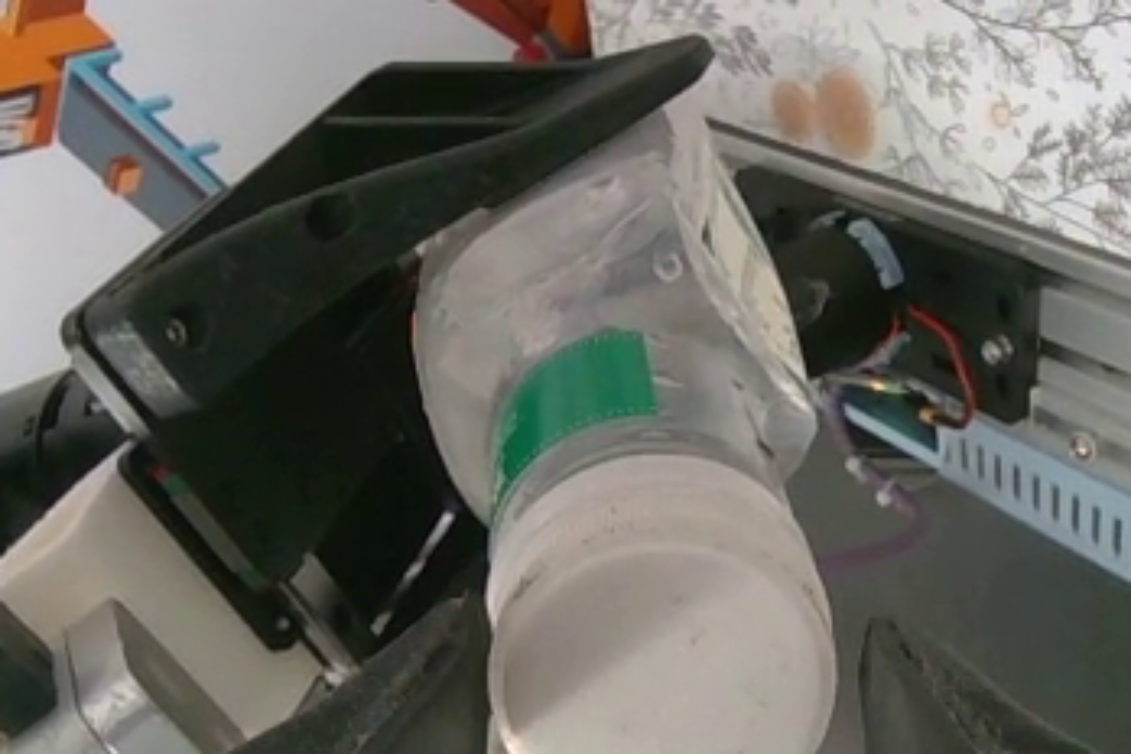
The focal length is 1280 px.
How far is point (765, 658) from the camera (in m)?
0.136
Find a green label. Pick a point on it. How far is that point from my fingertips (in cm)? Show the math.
Where the fingertips would meet: pixel (673, 627), depth: about 14.9 cm
Green label: pixel (599, 378), depth: about 17.3 cm
Forward = object depth - fingertip depth = 17.3 - 14.9 = 2.4 cm
Right of the fingertips: about -1.0 cm
Down from the fingertips: about -3.1 cm
Straight-line distance = sqrt(forward^2 + right^2 + down^2) = sqrt(2.4^2 + (-1.0)^2 + (-3.1)^2) = 4.0 cm
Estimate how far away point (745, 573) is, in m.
0.133
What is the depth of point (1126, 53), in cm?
41.8
